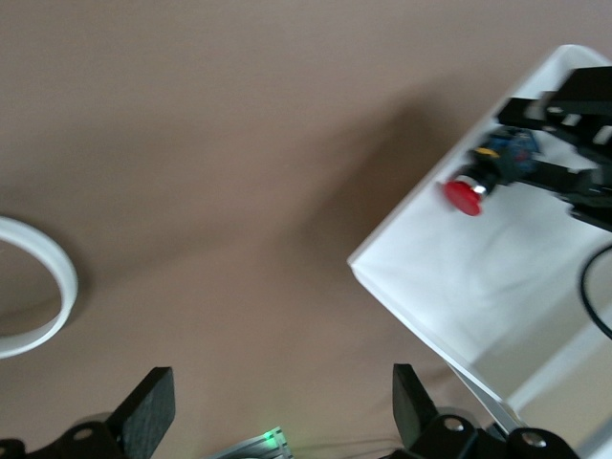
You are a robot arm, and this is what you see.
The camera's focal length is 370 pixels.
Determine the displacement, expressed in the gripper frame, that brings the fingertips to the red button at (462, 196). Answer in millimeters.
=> Right 131 mm, up 80 mm, forward 136 mm
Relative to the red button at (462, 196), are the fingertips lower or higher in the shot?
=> Lower
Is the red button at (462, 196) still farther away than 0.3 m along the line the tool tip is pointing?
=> No
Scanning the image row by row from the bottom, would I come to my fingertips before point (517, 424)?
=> No
